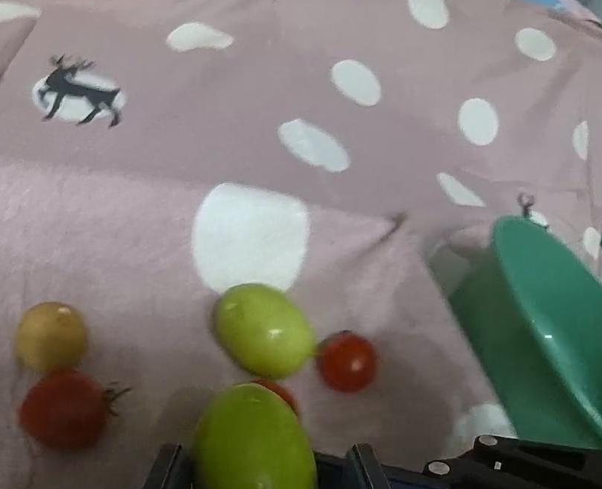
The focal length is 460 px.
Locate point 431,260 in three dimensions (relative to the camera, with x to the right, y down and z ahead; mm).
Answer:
(96, 10, 331)

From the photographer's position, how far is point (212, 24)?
1.515ft

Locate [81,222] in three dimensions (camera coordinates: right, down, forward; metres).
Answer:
(-0.096, -0.013, 0.188)

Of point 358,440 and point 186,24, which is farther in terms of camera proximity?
point 186,24

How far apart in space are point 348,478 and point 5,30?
1.378ft

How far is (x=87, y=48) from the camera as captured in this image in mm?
344

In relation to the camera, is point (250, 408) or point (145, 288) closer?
point (250, 408)

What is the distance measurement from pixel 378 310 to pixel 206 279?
0.098m

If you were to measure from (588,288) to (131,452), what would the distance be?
36.8cm

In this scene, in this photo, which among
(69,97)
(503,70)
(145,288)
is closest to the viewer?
(145,288)

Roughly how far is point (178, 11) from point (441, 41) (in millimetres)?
361

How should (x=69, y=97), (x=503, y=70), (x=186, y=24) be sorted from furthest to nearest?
(x=503, y=70) → (x=186, y=24) → (x=69, y=97)

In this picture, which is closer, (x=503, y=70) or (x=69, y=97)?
(x=69, y=97)

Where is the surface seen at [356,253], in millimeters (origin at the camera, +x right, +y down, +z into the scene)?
(33, 5, 271)

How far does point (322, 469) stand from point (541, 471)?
73mm

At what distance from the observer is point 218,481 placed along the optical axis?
10.1 centimetres

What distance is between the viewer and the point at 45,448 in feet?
0.416

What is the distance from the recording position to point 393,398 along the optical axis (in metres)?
0.215

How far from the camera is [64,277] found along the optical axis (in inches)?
6.92

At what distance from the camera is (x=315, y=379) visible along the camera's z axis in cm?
21.1

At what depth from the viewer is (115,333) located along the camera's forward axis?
0.576 ft

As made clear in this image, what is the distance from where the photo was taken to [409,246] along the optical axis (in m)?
0.288

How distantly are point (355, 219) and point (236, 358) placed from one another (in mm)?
128
